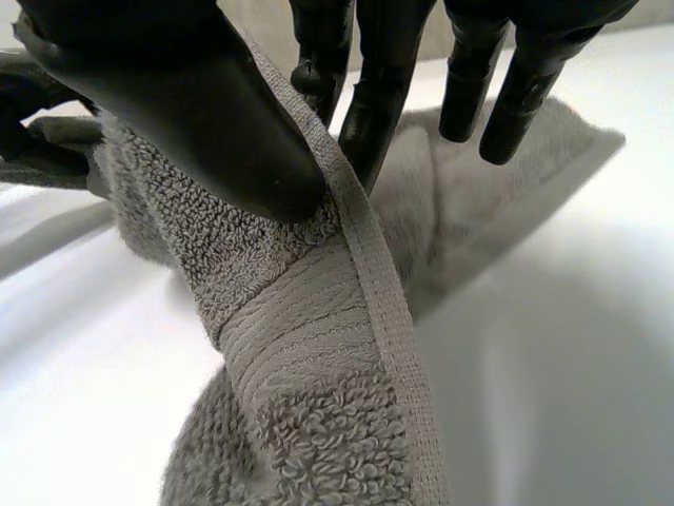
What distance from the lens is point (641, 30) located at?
55.3 centimetres

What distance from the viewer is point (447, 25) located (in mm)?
692
